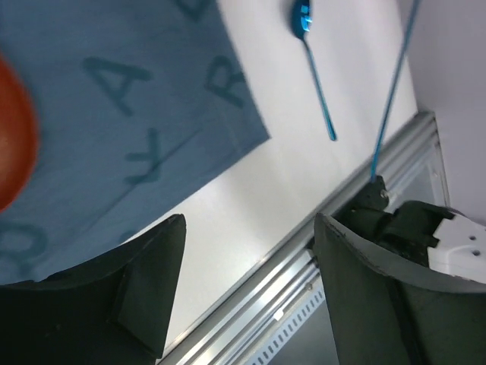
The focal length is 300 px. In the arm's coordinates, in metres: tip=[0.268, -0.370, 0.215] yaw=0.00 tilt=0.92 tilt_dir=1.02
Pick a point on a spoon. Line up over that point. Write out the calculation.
Spoon: pixel (301, 20)
Going straight down, the gripper lands at: (146, 182)
Error right in the image ≈ 0.194 m
Error up in the image ≈ 0.195 m
Image right, in the arm's axes = (cos(yaw), sin(yaw)) = (cos(0.00), sin(0.00)) = (1.000, 0.000)
Image up, in the arm's axes = (-sin(yaw), cos(yaw)) = (0.000, 1.000)
Move = error right · image right + error up · image up = 0.194 · (1.000, 0.000) + 0.195 · (0.000, 1.000) = (0.194, 0.195) m
New position = tip + move = (0.268, -0.370) + (0.194, 0.195) = (0.462, -0.175) m
Distance to move = √(0.194² + 0.195²) = 0.275 m
Lined up before moving (within 0.02 m)? 0.275 ≥ 0.02, so no
